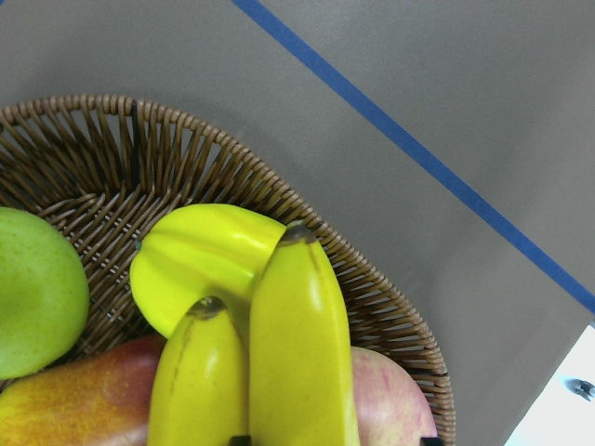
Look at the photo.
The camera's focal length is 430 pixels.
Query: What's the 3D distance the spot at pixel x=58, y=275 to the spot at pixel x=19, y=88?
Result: approximately 0.111 m
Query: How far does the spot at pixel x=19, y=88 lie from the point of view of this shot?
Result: approximately 0.224 m
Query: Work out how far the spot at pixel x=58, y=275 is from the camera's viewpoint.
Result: approximately 0.182 m
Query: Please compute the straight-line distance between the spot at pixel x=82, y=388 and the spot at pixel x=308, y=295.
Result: approximately 0.113 m
